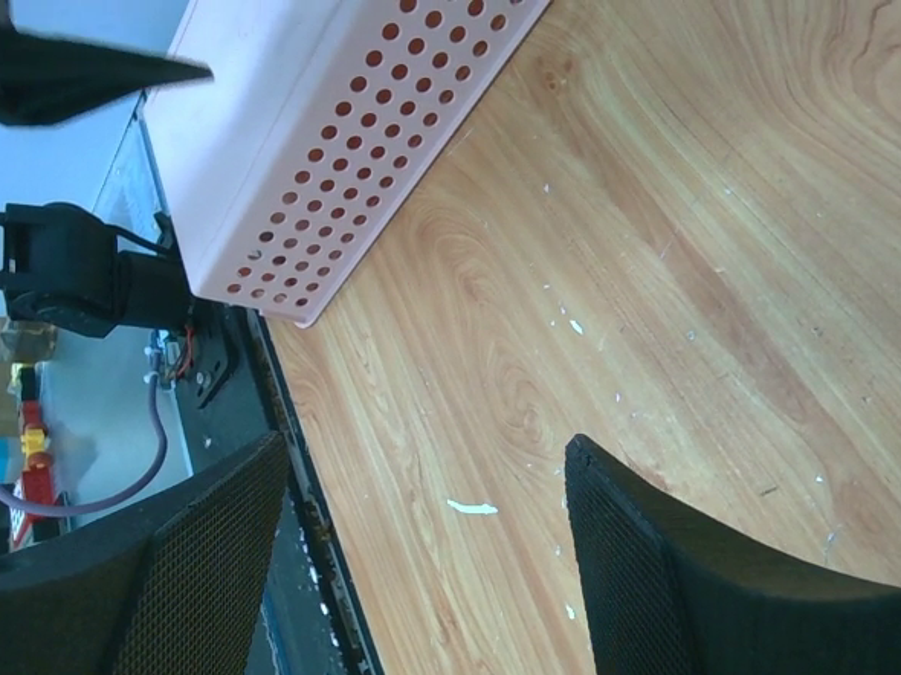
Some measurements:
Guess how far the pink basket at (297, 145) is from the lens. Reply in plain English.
Its depth is about 0.336 metres.

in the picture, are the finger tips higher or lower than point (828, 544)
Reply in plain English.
The finger tips are higher in the picture.

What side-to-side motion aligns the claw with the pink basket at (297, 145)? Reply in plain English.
0.074 metres to the left.

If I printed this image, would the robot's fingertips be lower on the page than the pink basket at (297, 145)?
Yes.

